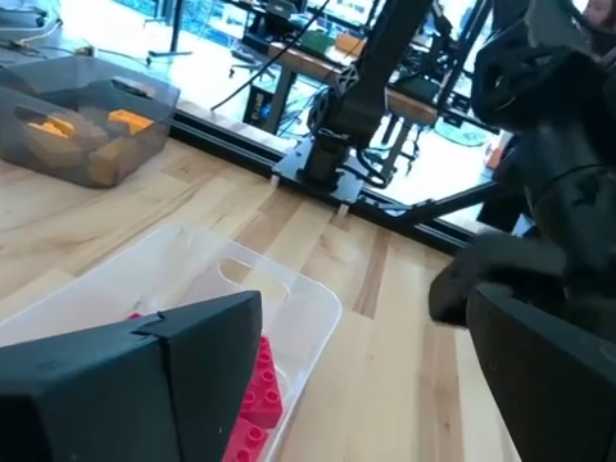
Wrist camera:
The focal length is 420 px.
The camera sees the spot at pixel <610, 266> at a depth of 0.178 metres.
The range from the camera to the spot at pixel <155, 32> is 4.322 metres.
The depth of the spot at pixel <18, 352> is 0.052 metres.
The z-distance from the camera to the spot at pixel <565, 50> is 0.227 metres.
